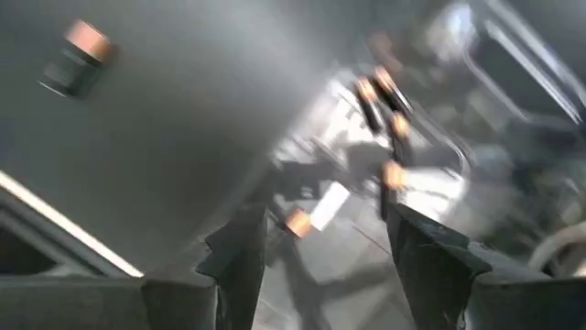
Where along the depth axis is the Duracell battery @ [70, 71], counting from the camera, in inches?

around 8.1 in

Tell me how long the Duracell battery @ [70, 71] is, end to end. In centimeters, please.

around 5.1 cm

